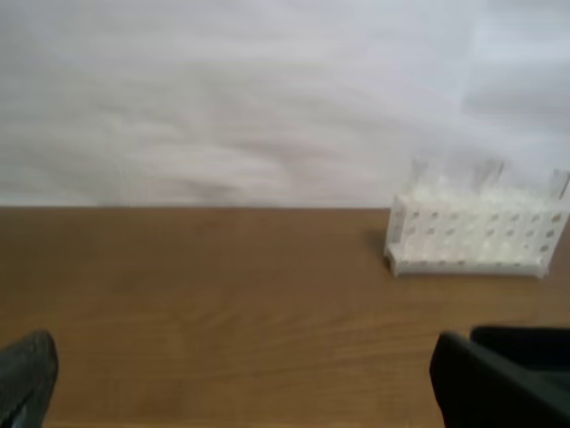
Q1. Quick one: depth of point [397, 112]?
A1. Looks like 0.582 m.

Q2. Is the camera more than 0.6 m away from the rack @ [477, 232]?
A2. No

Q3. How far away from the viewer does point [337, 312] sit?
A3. Approximately 0.409 m.

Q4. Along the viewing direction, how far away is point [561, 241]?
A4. That's 0.570 m.

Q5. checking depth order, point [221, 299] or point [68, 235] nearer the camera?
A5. Point [221, 299] is nearer the lens.

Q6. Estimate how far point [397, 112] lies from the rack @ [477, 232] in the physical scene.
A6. roughly 0.215 m

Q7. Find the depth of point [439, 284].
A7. 0.463 m or so.

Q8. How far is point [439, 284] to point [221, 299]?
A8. Approximately 0.252 m.

